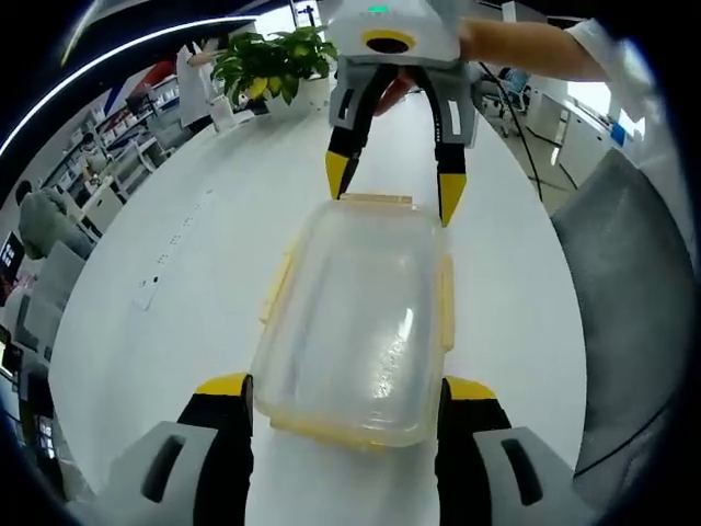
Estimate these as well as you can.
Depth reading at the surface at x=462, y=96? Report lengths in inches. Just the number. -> 4.4
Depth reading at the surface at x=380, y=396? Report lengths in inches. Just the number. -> 6.1
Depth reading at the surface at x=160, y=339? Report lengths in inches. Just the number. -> 8.6
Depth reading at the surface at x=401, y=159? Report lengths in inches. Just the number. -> 14.0
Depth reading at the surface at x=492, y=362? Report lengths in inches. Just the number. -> 6.5
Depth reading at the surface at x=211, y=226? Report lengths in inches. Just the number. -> 12.7
